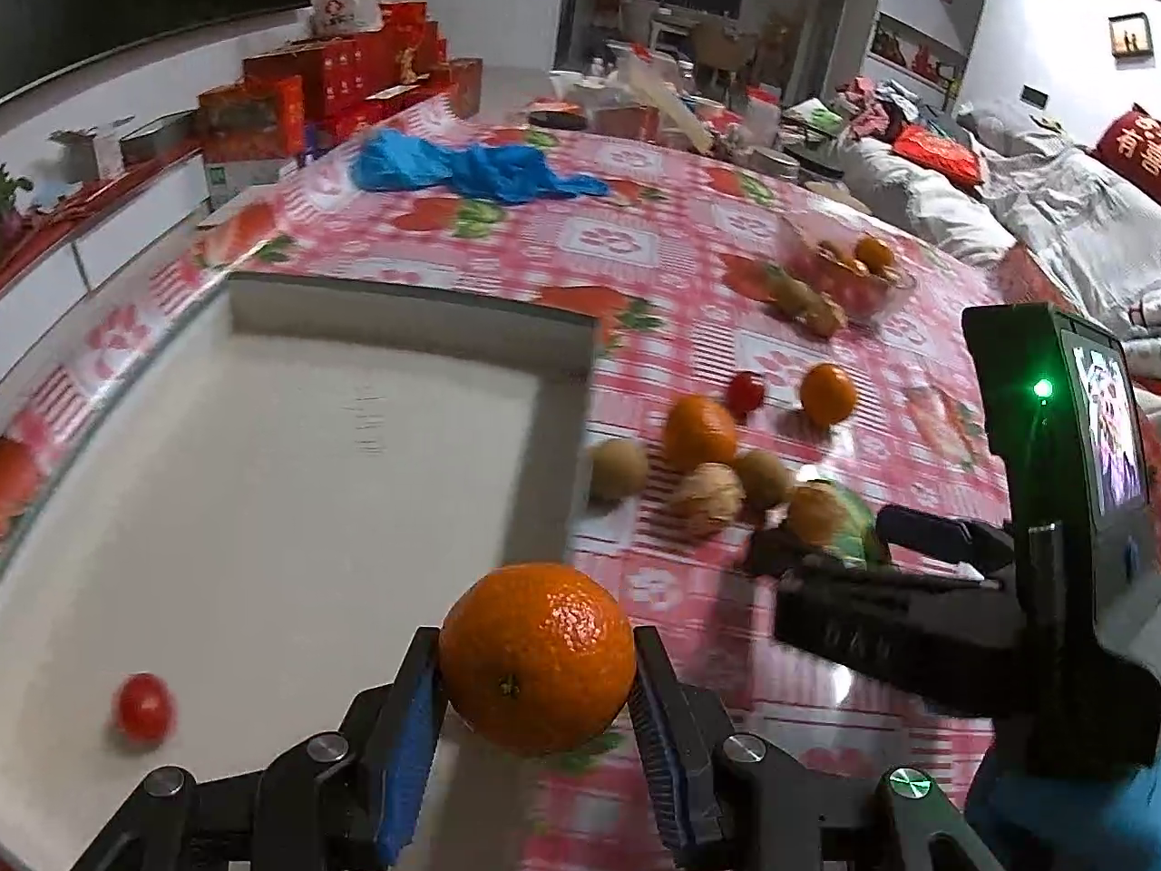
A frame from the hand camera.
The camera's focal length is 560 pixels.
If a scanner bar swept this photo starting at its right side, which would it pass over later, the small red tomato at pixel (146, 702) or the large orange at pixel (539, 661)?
The small red tomato.
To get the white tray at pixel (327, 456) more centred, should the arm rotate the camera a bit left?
Yes.
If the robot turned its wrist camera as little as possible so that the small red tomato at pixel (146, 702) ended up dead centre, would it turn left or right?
Left.
